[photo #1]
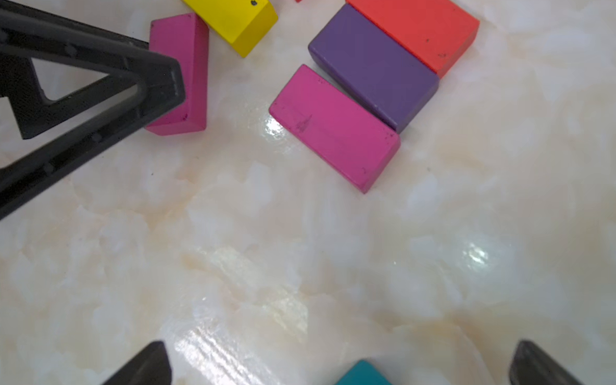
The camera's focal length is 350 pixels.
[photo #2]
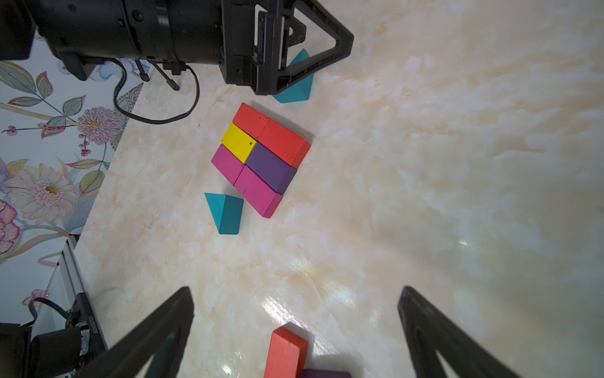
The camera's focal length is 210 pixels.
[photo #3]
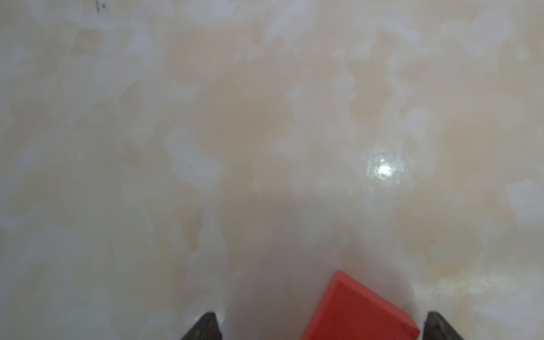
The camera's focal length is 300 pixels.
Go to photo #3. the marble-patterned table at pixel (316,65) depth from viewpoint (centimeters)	11.1
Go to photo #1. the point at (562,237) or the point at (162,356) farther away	point at (562,237)
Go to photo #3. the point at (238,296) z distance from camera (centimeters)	10.9
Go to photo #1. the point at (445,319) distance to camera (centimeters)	14.8
